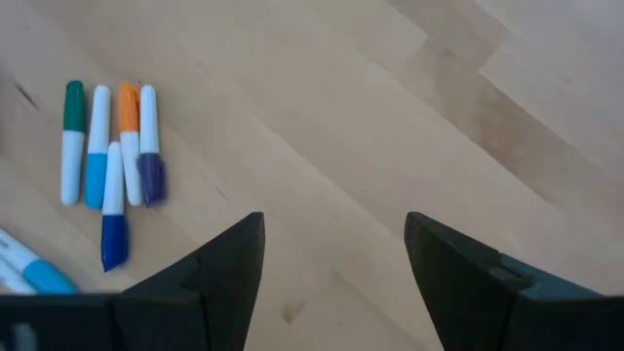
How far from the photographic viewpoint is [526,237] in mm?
230

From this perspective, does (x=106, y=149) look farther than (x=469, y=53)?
No

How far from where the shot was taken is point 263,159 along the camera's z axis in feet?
0.754

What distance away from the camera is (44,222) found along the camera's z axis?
21.7 centimetres

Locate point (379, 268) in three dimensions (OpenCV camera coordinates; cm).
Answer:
(5.0, 6.6, 22.3)

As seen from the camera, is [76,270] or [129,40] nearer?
[76,270]

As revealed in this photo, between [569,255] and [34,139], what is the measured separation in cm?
39.9

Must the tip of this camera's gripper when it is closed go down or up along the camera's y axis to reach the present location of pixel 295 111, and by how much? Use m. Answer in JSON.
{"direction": "up", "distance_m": 0.067}

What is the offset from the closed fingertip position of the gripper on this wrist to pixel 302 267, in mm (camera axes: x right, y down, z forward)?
(-15, 46, 111)

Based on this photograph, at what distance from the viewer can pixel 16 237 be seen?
214 mm

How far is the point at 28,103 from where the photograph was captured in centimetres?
22.8

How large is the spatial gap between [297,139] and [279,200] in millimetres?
47

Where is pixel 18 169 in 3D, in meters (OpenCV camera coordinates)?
(-0.207, -0.005, 0.221)

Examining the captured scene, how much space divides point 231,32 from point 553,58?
0.845ft

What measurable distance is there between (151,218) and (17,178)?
9.9 cm

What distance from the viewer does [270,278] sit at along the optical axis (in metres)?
0.219

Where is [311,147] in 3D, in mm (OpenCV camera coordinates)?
(2, -21, 233)

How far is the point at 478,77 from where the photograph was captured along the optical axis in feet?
0.808

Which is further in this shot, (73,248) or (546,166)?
(546,166)

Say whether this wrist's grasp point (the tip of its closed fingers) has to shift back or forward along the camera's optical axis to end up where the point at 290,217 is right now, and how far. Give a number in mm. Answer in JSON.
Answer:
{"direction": "forward", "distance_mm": 116}

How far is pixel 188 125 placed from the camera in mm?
231

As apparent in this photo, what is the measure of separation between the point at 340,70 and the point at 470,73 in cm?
10.3

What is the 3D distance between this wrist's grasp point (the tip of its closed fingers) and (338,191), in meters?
0.121

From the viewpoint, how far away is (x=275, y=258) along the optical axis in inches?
8.68

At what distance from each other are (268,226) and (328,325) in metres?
0.079
